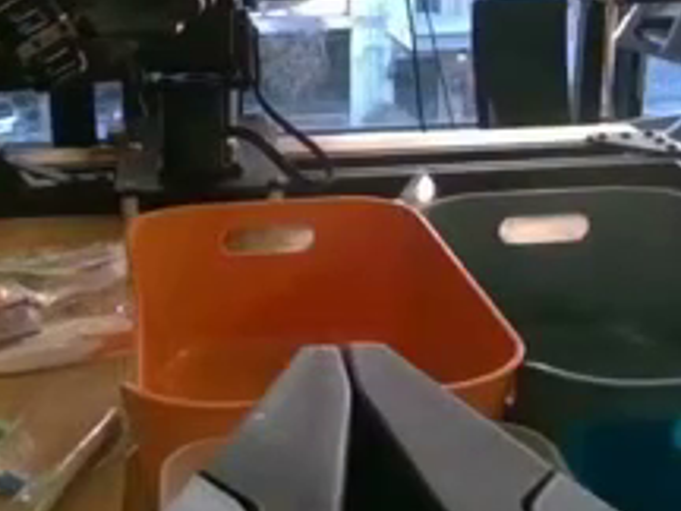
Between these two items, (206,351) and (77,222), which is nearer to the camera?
(206,351)

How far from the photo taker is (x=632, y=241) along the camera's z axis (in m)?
0.549

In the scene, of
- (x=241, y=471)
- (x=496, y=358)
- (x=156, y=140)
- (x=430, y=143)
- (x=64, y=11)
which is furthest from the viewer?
(x=430, y=143)

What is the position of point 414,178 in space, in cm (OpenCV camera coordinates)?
(5.4, -5.9, 77.5)

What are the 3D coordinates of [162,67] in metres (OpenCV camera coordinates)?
(-0.128, -0.134, 0.718)

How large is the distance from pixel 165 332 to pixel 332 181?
285mm

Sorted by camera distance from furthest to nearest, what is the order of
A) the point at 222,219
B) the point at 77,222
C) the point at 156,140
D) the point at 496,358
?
the point at 156,140
the point at 77,222
the point at 222,219
the point at 496,358

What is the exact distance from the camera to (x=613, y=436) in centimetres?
35.7

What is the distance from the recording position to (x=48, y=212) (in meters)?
0.743

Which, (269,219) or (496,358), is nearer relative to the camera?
(496,358)

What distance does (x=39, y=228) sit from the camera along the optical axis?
2.342 feet

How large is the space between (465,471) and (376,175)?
71.6cm

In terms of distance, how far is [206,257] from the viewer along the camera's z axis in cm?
52.1

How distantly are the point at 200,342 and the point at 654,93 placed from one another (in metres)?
3.415

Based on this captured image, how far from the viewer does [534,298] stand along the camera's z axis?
0.554 m

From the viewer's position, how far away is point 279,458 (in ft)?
0.253

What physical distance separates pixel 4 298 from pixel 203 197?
207mm

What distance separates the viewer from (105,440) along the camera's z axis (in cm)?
46.0

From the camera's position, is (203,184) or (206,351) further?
(203,184)

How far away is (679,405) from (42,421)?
281 millimetres

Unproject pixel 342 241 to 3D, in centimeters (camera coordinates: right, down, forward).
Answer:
(0.0, -0.8, 53.2)

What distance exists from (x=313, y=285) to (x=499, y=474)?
0.462 m

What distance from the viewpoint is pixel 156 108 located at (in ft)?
2.472
